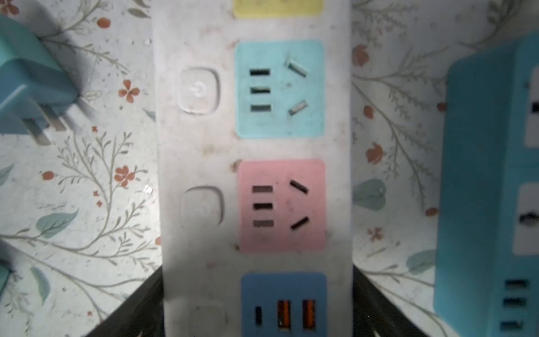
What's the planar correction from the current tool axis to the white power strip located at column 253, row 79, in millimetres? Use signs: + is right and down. [-1, -82]
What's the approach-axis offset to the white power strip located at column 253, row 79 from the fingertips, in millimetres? 16
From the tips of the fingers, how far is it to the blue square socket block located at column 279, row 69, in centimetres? 8.7
